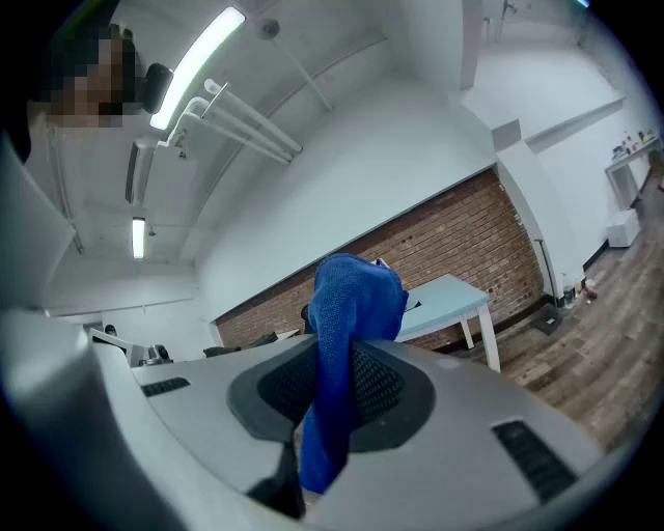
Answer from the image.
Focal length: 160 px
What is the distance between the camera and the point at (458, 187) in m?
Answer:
about 1.15 m
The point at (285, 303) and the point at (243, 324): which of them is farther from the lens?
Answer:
the point at (243, 324)
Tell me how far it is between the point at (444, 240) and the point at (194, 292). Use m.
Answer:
about 5.25 m
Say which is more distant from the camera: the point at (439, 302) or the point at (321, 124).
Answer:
the point at (321, 124)
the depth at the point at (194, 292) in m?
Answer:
about 3.32 m
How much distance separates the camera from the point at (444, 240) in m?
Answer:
about 1.25 m
